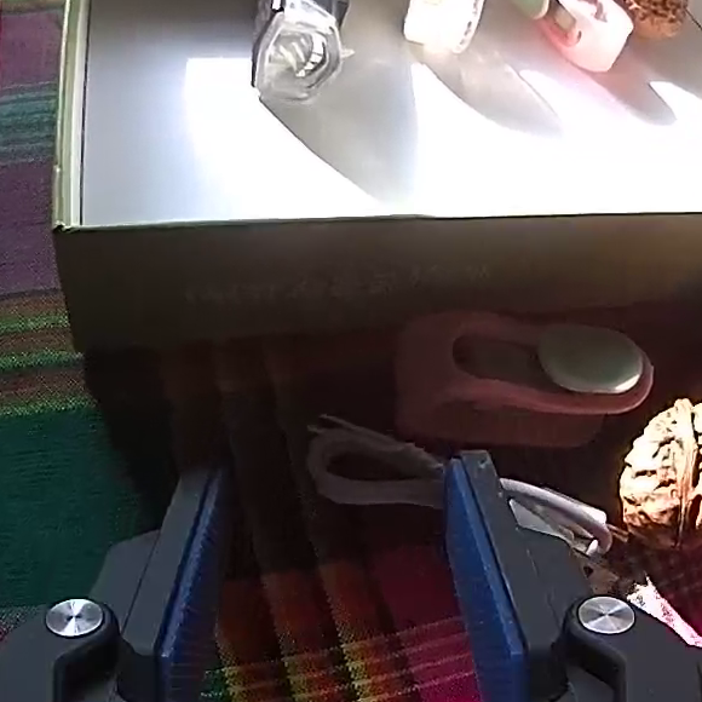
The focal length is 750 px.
Question: A gripper sweeps horizontally across the image from the right edge to the left edge. Which does it pass first, the walnut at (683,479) or the pink clip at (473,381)?
Answer: The walnut.

Question: Which half of the picture (right or left) would you mask so that the pink clip disappears?
Answer: Right.

